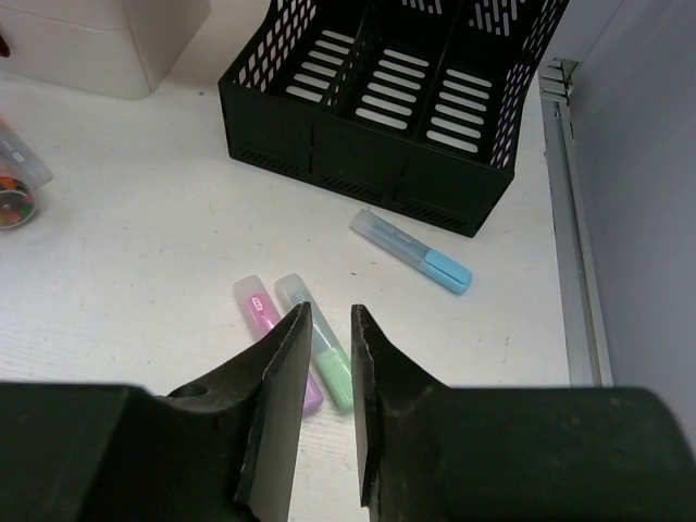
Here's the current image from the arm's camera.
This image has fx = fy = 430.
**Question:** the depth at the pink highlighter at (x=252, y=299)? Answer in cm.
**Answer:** Roughly 33.9 centimeters.

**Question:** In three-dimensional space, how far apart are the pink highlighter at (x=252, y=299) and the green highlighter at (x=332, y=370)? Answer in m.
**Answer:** Roughly 0.085 meters.

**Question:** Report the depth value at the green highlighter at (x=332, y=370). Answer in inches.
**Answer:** Roughly 12.4 inches.

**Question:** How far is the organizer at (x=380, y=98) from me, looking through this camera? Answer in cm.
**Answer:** Roughly 48.5 centimeters.

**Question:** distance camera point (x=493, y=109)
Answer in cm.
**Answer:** Roughly 49.1 centimeters.

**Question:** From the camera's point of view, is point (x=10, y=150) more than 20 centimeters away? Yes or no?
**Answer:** Yes.

